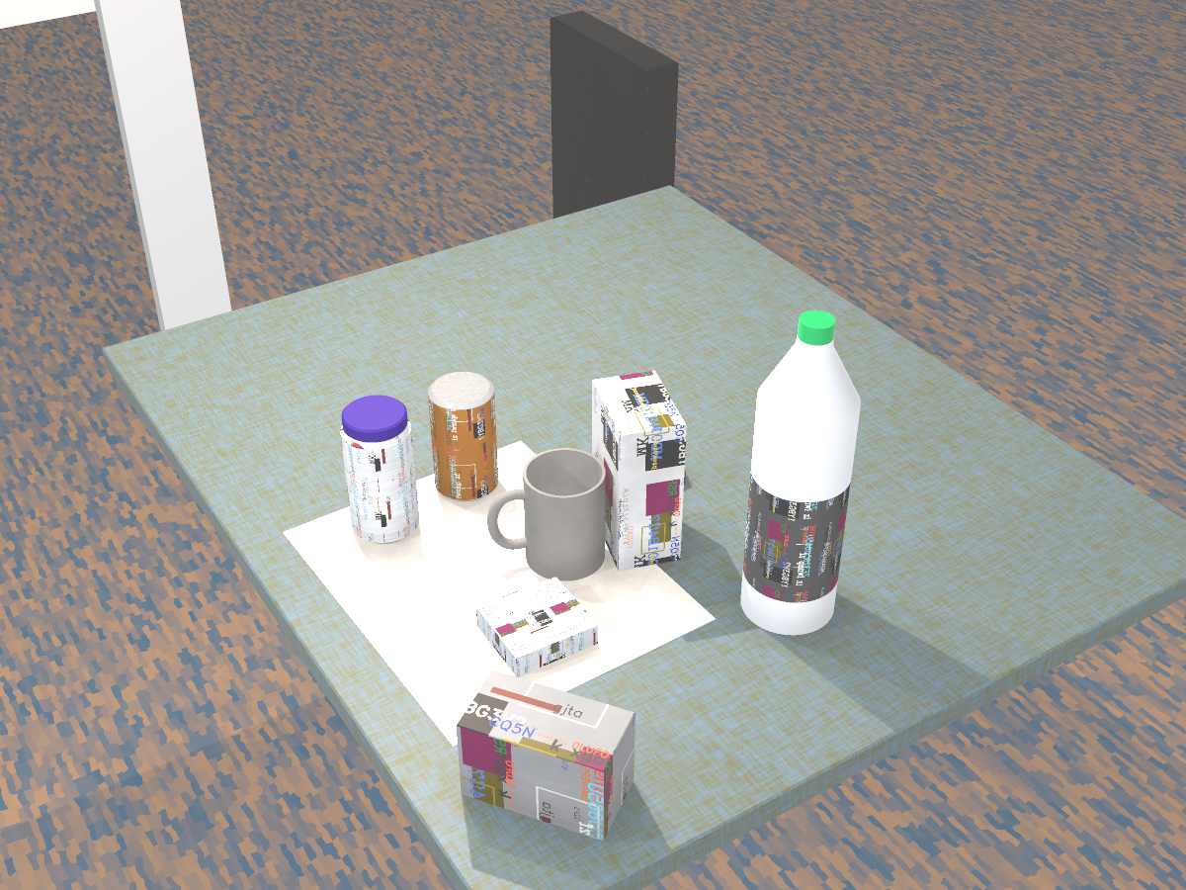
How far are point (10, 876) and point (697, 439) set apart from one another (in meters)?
1.363

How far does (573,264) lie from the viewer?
1907 mm

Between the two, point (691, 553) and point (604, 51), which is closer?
point (691, 553)

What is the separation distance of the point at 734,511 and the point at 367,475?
0.376 metres

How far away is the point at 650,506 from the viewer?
1.371m

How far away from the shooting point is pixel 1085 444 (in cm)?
314.1

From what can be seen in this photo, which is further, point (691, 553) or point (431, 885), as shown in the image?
point (431, 885)

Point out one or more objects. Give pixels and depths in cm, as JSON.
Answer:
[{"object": "jar", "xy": [380, 469], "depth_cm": 138.1}, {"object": "can", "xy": [464, 435], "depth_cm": 144.3}]

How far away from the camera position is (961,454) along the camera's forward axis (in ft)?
5.136

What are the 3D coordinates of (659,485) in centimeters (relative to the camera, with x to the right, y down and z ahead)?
(6.2, 3.7, 135.9)

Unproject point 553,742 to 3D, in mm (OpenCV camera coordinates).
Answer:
(-30, 230, 1121)

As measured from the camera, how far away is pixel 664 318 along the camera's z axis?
1795 mm

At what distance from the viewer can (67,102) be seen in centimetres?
465.8

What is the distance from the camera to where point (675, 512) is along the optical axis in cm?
138.4

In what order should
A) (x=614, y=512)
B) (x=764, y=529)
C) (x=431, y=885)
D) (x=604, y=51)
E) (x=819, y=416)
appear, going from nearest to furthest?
(x=819, y=416)
(x=764, y=529)
(x=614, y=512)
(x=431, y=885)
(x=604, y=51)

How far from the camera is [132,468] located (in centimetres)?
306.8

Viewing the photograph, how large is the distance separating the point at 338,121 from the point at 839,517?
358.4cm

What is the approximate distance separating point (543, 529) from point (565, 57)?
1444 mm
